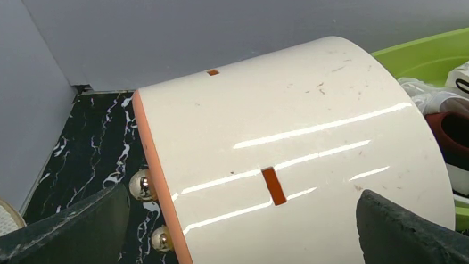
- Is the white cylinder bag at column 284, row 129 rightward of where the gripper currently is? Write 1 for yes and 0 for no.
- 1
